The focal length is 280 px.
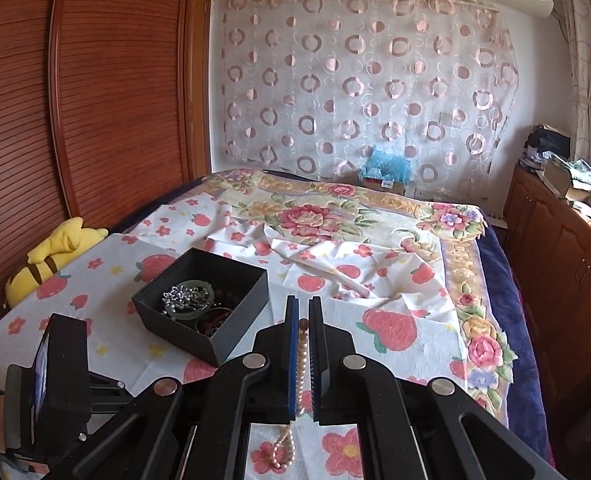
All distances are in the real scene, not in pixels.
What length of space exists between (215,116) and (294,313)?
2.48 metres

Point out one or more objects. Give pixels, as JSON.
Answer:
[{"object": "yellow plush toy", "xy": [52, 252]}, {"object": "wooden wardrobe", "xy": [29, 109]}, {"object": "pearl necklace", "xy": [301, 367]}]

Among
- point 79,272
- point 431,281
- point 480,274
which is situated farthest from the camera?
point 480,274

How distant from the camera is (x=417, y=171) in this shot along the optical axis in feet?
6.26

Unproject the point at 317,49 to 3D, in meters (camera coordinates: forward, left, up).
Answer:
(1.711, -0.147, 1.377)

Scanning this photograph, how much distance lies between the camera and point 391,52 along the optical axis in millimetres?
1561

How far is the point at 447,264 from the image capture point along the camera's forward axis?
926mm

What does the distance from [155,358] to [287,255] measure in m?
0.68

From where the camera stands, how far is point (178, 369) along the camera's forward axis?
28.5cm

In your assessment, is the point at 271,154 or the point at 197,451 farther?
the point at 271,154

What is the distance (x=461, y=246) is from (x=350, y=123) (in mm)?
1292

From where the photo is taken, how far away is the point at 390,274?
0.83 meters

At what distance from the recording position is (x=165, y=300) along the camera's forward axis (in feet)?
1.12

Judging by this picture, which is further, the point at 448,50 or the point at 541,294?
the point at 448,50

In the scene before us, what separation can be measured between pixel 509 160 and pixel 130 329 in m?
2.29

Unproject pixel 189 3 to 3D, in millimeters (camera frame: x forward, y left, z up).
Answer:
(974, 544, 1177)

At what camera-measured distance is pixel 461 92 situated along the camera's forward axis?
1.50 metres

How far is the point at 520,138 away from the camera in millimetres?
1468
